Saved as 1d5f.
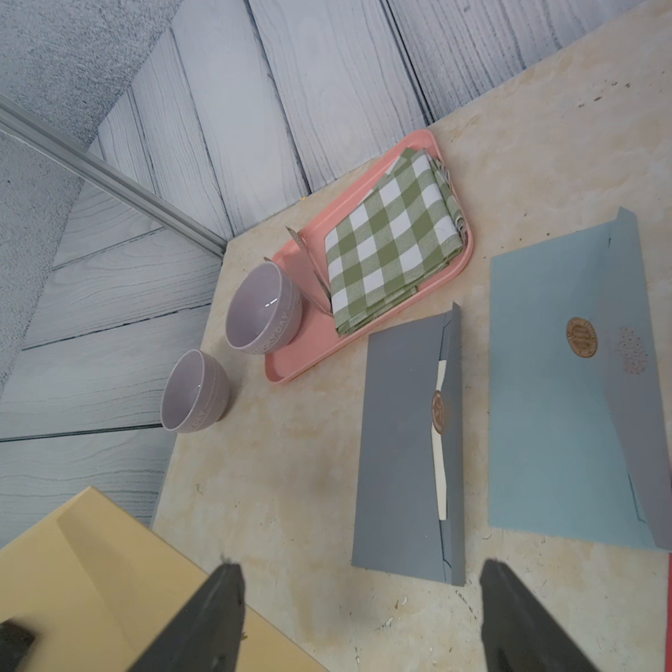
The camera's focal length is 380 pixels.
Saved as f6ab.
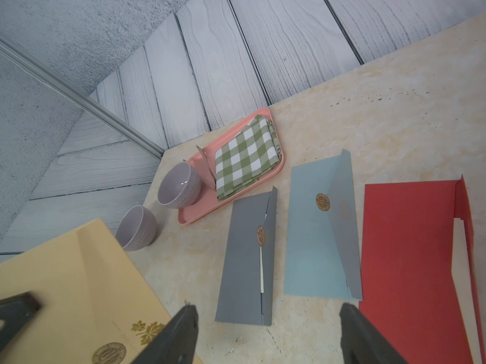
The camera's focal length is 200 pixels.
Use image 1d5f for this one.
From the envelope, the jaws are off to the left as seen in the photo.
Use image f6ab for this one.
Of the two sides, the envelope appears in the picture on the right.
